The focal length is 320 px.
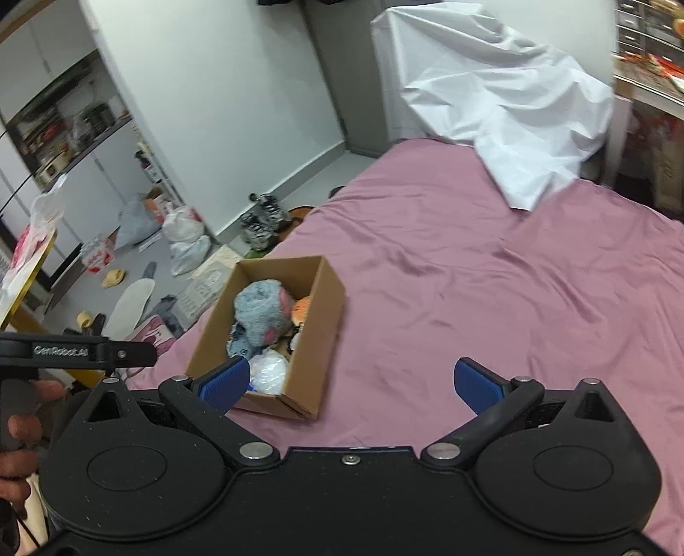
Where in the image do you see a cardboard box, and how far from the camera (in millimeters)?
[329,325], 403 millimeters

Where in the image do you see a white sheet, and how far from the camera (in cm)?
(492, 99), 64.4 cm

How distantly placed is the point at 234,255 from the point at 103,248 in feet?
4.22

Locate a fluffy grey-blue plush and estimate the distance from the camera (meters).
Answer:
[261,317], 0.414 meters

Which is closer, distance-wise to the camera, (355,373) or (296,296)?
(355,373)

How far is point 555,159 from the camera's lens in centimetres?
55.7

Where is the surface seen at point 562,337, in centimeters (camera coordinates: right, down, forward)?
(25.5, 6.7, 32.0)

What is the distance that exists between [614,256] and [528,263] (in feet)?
0.50

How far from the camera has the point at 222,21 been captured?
945 millimetres

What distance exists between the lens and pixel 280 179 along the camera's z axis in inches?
61.77

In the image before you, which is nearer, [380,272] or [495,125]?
[380,272]

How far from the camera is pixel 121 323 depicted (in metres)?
1.32

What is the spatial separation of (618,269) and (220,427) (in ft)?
1.66

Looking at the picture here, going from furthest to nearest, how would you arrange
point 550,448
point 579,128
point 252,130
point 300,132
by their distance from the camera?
point 300,132, point 252,130, point 579,128, point 550,448

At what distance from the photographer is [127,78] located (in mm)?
818

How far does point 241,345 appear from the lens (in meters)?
0.43

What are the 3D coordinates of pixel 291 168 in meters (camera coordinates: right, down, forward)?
(-0.309, -0.594, 1.587)

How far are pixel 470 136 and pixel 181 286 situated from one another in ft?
4.38

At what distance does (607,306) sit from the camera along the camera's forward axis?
318 millimetres

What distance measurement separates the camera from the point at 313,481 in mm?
49
